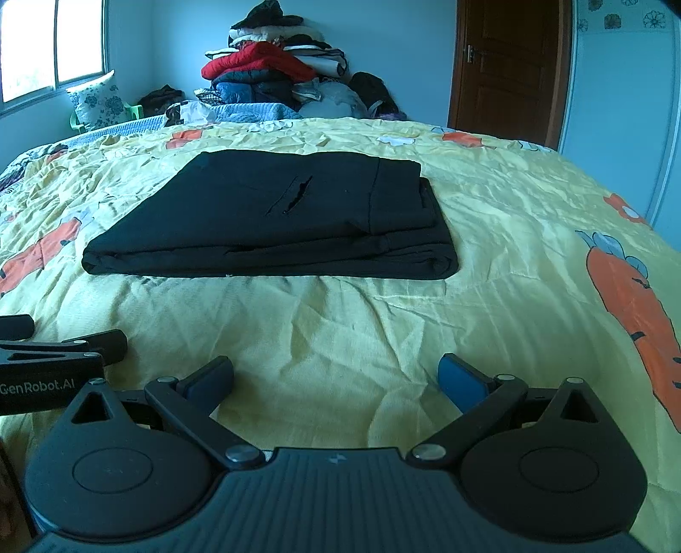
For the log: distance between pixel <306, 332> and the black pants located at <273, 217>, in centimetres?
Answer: 9.3 cm.
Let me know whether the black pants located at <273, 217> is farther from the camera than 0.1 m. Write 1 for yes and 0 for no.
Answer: 1
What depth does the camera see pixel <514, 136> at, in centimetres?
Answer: 205.1 cm.
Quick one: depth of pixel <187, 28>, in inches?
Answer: 76.6 in.
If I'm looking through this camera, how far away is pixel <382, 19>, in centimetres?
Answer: 181.1 cm.
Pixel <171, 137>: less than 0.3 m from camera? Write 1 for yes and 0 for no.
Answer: 0
